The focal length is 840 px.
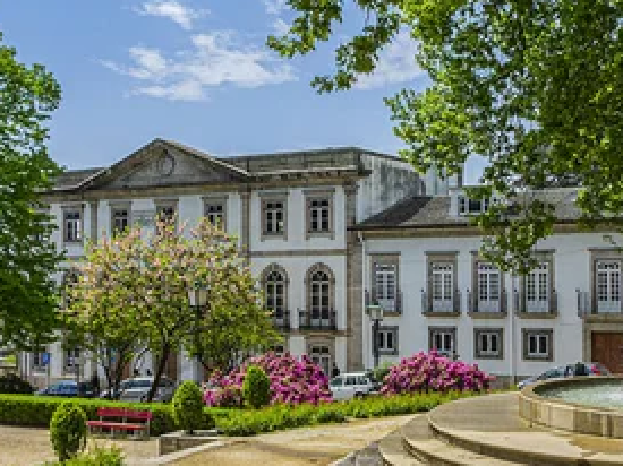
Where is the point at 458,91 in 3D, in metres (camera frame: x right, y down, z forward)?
(2.53, -2.41, 14.34)

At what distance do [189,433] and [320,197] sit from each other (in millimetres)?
20161

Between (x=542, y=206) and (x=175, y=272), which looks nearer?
(x=542, y=206)

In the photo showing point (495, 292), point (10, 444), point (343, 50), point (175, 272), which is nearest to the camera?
point (343, 50)

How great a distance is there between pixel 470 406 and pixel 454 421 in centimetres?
241

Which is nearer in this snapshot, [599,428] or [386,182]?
[599,428]

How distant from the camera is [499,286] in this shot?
108 feet

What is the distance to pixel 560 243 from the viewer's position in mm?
31648

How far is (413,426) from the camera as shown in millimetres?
13836

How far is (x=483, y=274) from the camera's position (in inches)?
1311

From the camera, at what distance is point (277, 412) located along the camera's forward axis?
18868mm

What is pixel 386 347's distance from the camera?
3511 cm

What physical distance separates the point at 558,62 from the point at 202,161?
29.1 metres

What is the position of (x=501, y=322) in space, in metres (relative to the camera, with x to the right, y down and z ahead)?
(7.54, 3.54, 32.70)

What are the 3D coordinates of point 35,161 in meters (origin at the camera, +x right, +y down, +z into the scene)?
(-9.49, -2.43, 30.46)

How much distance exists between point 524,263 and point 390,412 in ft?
21.5

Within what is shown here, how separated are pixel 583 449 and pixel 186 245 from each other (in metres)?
18.5

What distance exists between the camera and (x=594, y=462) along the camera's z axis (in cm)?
931

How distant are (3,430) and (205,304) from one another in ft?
21.2

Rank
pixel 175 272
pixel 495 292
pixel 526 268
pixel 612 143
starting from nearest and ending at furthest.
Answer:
pixel 612 143 → pixel 526 268 → pixel 175 272 → pixel 495 292

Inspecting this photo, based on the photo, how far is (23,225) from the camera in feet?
97.8

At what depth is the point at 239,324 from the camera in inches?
1044
